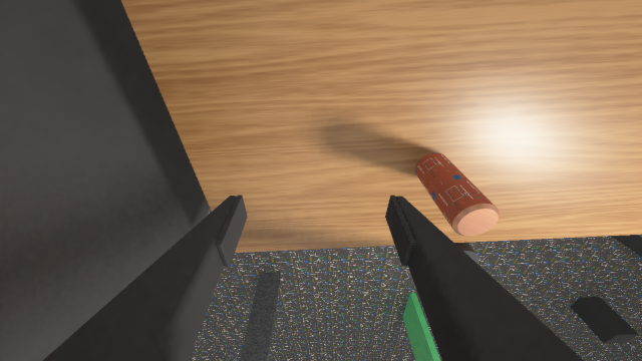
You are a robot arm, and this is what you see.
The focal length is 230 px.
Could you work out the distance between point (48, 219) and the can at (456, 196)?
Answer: Point (48, 219) and the can at (456, 196) sit about 19.4 inches from each other.
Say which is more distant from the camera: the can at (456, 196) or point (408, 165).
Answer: Depth comparison of the can at (456, 196) and point (408, 165): the farther is point (408, 165).
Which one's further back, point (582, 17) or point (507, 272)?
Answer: Of point (582, 17) and point (507, 272), the one farther from the camera is point (507, 272).
